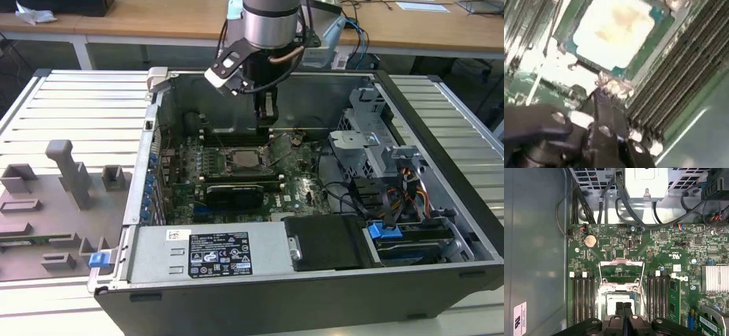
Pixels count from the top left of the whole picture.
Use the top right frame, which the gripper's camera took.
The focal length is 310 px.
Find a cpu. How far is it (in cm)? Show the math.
Pixel: (617, 17)
Edges: (586, 12), (641, 47)
Size in the image = sqrt((641 - 586)**2 + (47 - 12)**2) = 65 px
Actual size ~ 4.3 cm
Distance = focal length * actual size / size in the image = 310 * 4.3 / 65 = 20.5 cm
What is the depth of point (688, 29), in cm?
20.6
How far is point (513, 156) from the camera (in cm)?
10.8
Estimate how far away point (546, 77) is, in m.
0.226
